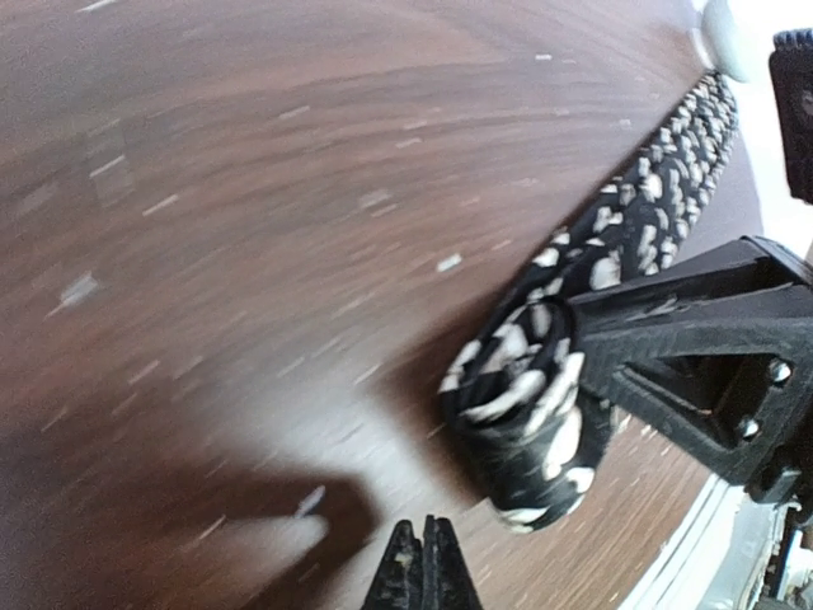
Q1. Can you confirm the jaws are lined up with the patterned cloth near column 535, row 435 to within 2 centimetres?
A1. no

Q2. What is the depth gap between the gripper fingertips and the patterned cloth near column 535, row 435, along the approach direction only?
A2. The forward distance from the fingertips along the gripper's axis to the patterned cloth near column 535, row 435 is 15 millimetres.

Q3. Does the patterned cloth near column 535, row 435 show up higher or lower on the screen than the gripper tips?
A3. In the picture, the patterned cloth near column 535, row 435 appears higher than the gripper tips.

